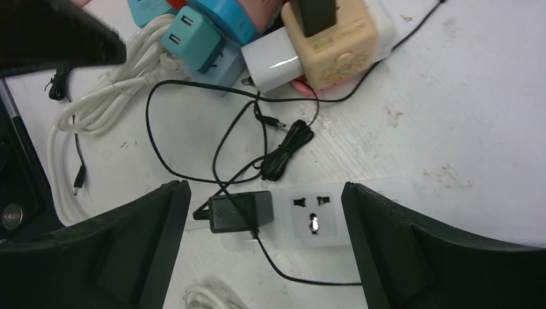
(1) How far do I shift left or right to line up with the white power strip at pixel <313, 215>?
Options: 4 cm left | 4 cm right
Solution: 4 cm right
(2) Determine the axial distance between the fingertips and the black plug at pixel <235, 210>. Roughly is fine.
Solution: 1 cm
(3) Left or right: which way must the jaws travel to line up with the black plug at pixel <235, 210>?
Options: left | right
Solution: left
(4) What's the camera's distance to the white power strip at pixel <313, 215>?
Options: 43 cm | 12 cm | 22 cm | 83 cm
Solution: 22 cm
